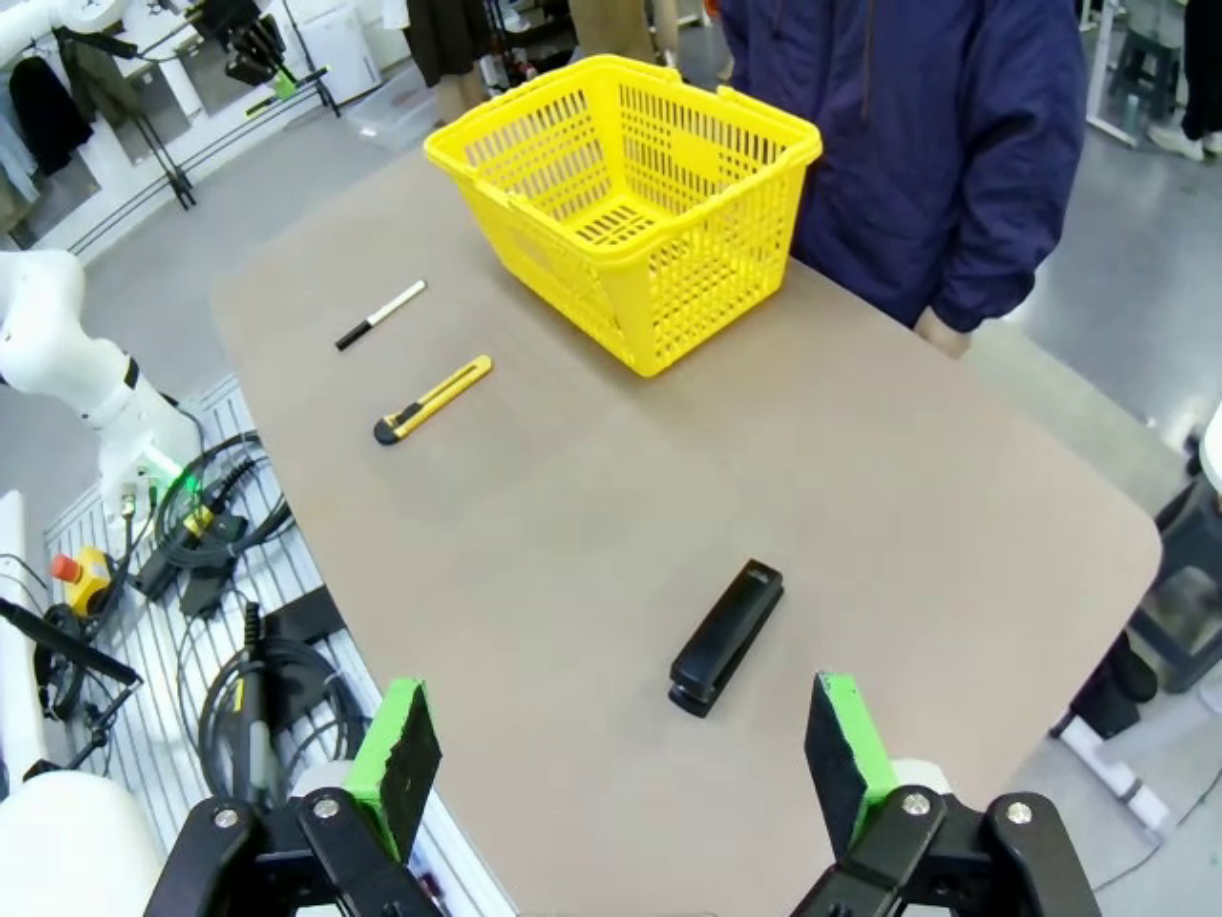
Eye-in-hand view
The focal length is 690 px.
gripper aperture needed for the black desk stapler? Use centimeters.
The real width of the black desk stapler is roughly 3.6 cm.
Give me a length estimate for the black desk stapler. Use centimeters.
Measured end to end, the black desk stapler is approximately 12.0 cm.
Checking: how far is the yellow basket at x=634, y=191 from the black desk stapler at x=701, y=669? Use centimeters.
Straight-line distance, the yellow basket at x=634, y=191 to the black desk stapler at x=701, y=669: 61.1 cm.
Which one's nearer, the black desk stapler or the yellow basket?
In the depth comparison of the black desk stapler and the yellow basket, the closer one is the black desk stapler.
